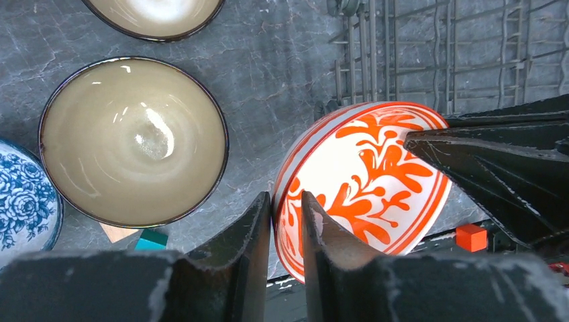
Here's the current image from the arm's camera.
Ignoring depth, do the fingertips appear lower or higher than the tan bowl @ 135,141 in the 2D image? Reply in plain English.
The fingertips are lower in the 2D image.
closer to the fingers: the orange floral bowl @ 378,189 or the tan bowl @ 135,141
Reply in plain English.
Of the orange floral bowl @ 378,189 and the tan bowl @ 135,141, the manipulator's fingertips sit nearer to the orange floral bowl.
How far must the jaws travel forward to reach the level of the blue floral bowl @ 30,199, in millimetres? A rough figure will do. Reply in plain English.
For the fingertips to be even with the blue floral bowl @ 30,199, the arm must advance 53 millimetres.
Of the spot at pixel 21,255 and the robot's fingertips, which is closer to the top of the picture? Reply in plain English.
The robot's fingertips are closer to the top edge than the spot at pixel 21,255.
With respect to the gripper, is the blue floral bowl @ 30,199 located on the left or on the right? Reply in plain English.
Horizontally, the blue floral bowl @ 30,199 is offset from the gripper to the left.
